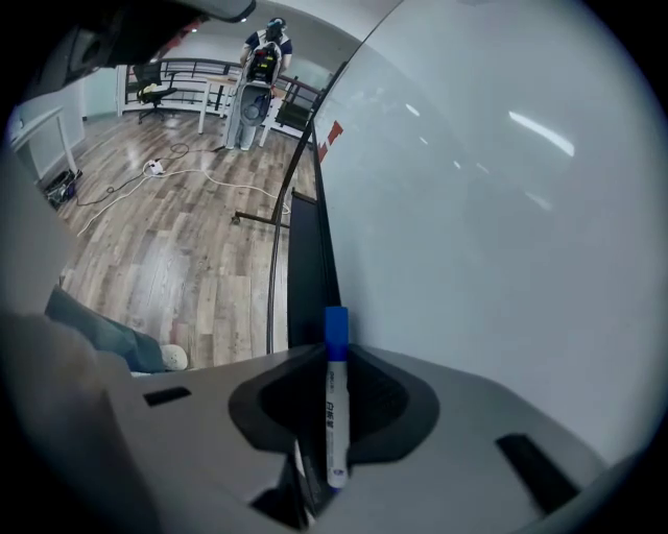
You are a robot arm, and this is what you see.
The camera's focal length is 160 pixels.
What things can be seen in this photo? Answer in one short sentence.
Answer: A gripper holding a blue-capped marker, a whiteboard, a person wearing a backpack, desks, an office chair, cables and a wood-look floor are in view.
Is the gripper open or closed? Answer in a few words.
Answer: Closed around an object
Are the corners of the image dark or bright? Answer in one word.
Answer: Dark
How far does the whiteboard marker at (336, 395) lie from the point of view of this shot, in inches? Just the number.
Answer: 3.7
